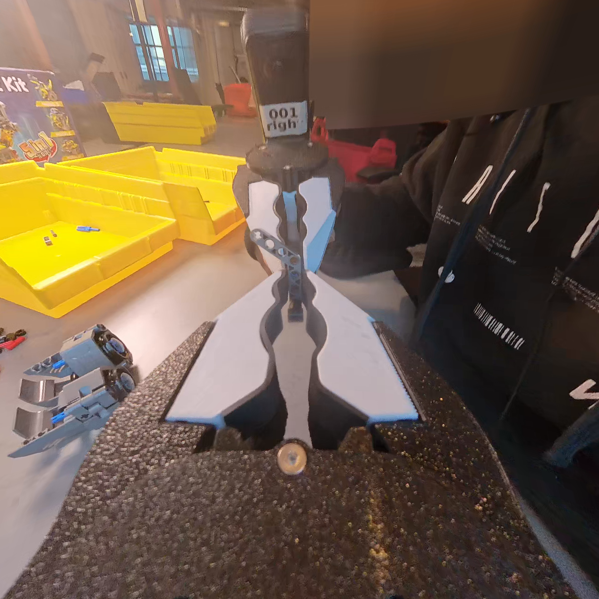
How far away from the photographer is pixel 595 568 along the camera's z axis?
0.461 feet

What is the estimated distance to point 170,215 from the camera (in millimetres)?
392

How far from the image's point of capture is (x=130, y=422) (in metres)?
0.062

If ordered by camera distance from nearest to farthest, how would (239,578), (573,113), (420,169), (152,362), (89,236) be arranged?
(239,578) → (573,113) → (152,362) → (420,169) → (89,236)

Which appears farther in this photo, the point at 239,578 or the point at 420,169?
the point at 420,169

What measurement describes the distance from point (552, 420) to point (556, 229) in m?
0.122

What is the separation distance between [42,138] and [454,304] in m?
0.748

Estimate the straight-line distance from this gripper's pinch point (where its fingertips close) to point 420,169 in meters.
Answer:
0.287

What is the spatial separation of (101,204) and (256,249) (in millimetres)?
383

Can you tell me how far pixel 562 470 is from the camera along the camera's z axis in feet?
0.501

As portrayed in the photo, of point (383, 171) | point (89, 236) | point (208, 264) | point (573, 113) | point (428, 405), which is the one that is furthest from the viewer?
point (383, 171)

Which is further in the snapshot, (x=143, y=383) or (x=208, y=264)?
(x=208, y=264)

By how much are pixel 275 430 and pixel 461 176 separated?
0.292m

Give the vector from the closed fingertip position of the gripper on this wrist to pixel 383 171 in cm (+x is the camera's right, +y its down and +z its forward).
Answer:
(32.2, -47.7, 80.9)

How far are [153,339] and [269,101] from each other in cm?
25.3

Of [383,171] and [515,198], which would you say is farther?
[383,171]

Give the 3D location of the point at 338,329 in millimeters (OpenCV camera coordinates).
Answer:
(14, 11, 93)

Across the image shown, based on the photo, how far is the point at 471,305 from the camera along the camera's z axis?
221 mm

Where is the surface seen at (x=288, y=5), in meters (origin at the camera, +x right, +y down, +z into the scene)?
(-0.007, -0.186, 0.159)

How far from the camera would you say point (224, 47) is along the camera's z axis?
4051 mm

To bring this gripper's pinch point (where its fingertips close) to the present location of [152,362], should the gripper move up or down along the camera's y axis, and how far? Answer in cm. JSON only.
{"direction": "down", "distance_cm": 7.7}

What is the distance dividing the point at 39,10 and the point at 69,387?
72.8cm

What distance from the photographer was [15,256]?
1.244 ft

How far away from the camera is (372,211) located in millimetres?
356

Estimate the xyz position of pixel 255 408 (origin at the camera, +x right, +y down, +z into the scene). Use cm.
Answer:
(-1.2, 3.0, 6.8)

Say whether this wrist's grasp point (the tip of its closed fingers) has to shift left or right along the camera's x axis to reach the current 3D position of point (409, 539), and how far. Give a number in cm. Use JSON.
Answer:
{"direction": "right", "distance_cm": 1.8}

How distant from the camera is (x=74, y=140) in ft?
1.717
